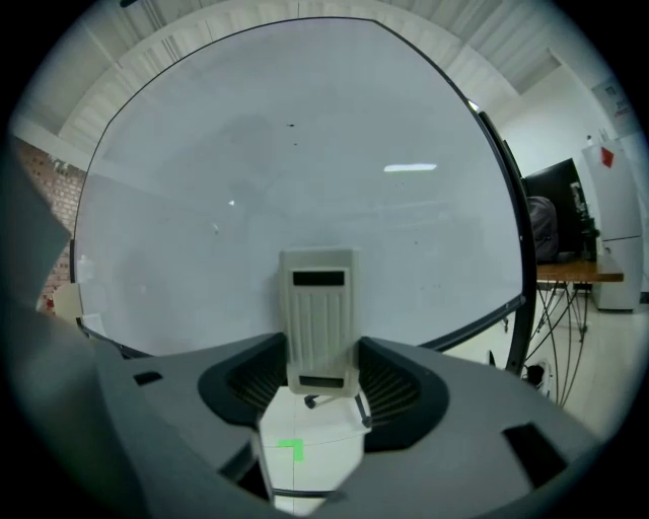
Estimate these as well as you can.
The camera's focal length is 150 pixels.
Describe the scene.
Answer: A gripper holds a pale ribbed block in front of a large, mostly blank whiteboard with a dark frame. To the right are a wooden-topped table, a dark screen and a white fridge-like cabinet. The floor is pale tile with a green tape mark, and part of a brick-patterned wall shows on the left.
How far into the scene is the pale ribbed eraser at (318, 314), counting from the camera, in mm? Answer in JSON.
Answer: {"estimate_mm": 95}
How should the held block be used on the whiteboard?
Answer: Keep it flat and wipe with light pressure.
Could you estimate how far point (331, 346) is from the camera, in mm? Answer in JSON.
Answer: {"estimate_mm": 95}
Camera distance of point (370, 378), in mm? Answer in JSON.
Answer: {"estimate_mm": 80}
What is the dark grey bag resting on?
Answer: The bag is on the wooden-topped table.
